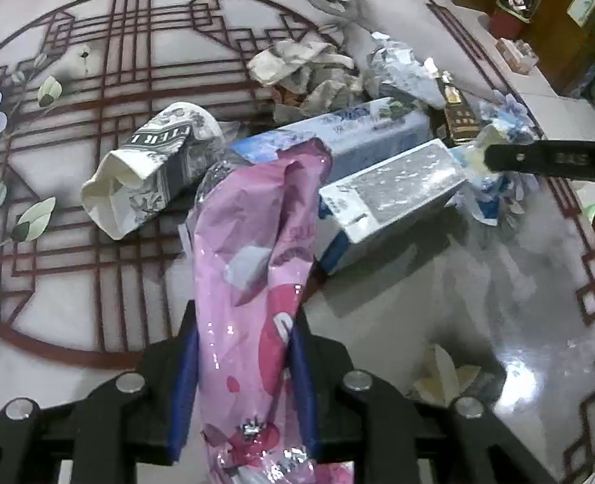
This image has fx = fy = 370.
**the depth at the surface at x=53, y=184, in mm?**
about 231 mm

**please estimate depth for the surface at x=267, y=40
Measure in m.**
about 0.334 m

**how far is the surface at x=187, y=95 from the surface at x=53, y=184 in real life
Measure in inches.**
about 5.2 in

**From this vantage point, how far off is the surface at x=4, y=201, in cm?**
about 21.6 cm

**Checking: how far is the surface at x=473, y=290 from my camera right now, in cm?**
about 26.2 cm

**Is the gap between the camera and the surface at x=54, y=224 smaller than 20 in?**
yes

